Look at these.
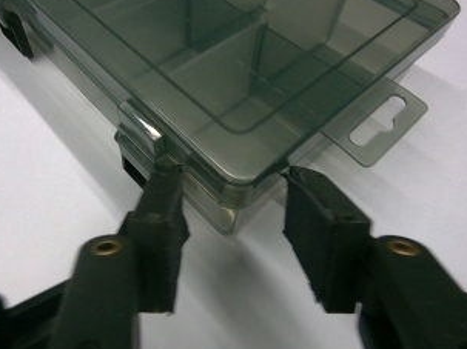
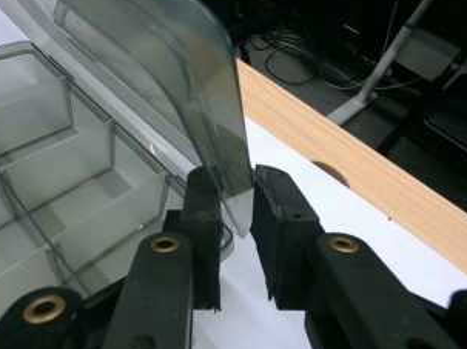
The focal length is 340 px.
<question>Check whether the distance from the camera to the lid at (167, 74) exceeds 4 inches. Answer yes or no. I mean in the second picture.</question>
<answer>no</answer>
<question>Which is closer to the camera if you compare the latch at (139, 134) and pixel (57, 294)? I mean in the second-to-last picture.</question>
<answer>pixel (57, 294)</answer>
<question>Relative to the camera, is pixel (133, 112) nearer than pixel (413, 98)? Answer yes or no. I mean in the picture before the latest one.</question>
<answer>yes</answer>
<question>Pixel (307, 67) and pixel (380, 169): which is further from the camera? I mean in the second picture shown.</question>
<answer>pixel (307, 67)</answer>
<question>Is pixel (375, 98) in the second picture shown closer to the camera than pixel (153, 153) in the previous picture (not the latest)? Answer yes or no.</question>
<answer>no</answer>
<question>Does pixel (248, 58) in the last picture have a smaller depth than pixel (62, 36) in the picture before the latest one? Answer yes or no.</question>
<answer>no</answer>
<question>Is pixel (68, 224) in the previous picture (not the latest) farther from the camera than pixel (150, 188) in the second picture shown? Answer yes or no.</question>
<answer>no</answer>
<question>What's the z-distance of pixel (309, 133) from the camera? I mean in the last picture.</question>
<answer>roughly 13.3 inches</answer>
